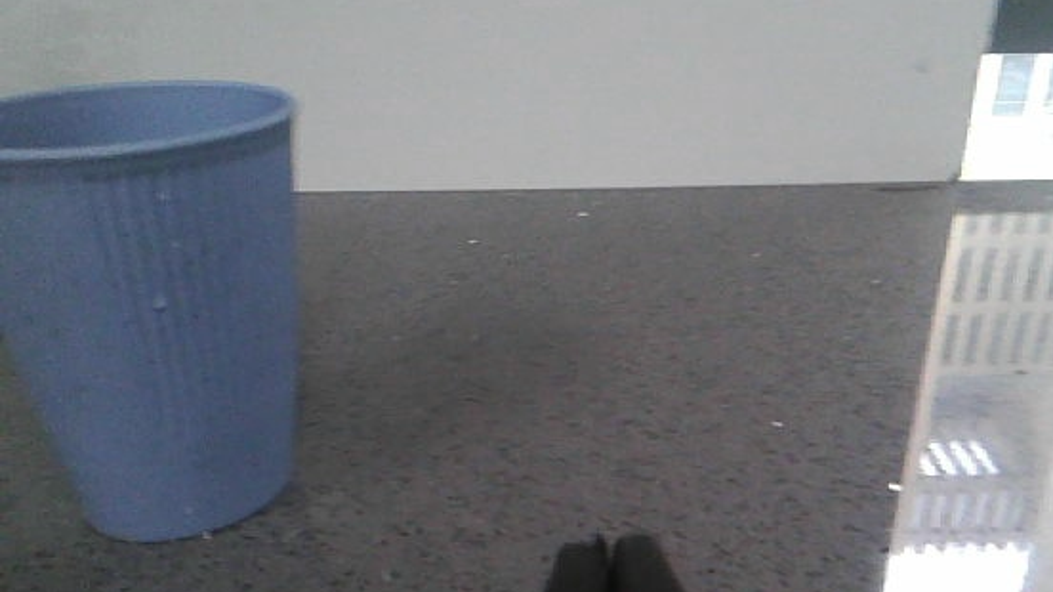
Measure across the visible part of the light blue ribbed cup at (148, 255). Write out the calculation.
Real span ≈ 12.3 cm
Edges: (148, 83), (148, 539)
Span in the image = 539 − 83 = 456 px
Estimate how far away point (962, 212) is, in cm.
50.4
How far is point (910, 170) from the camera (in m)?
0.557
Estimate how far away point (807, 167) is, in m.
0.553
